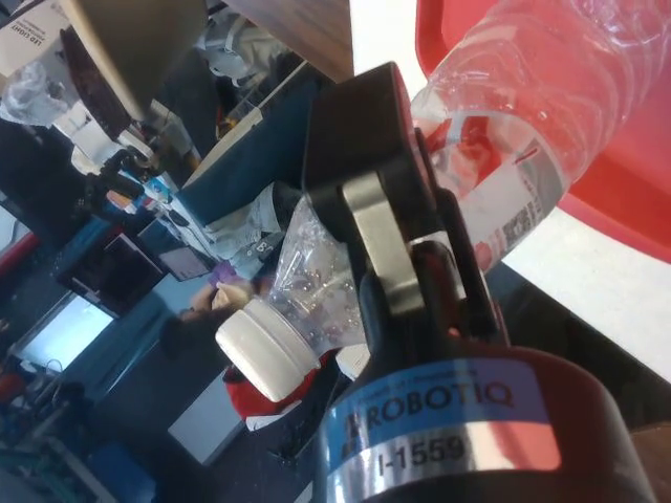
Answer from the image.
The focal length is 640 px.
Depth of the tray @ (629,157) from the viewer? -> The camera is 0.373 m from the tray @ (629,157).
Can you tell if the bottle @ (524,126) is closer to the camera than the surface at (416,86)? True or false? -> True
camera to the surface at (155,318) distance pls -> Looks like 4.847 m.
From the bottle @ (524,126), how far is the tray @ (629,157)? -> Close to 0.181 m.
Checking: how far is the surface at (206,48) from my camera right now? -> It's 2.241 m away.
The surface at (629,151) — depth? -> Around 0.370 m.
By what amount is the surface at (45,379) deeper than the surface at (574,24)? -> 3.943 m behind.
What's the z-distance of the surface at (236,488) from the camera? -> Around 4.826 m.
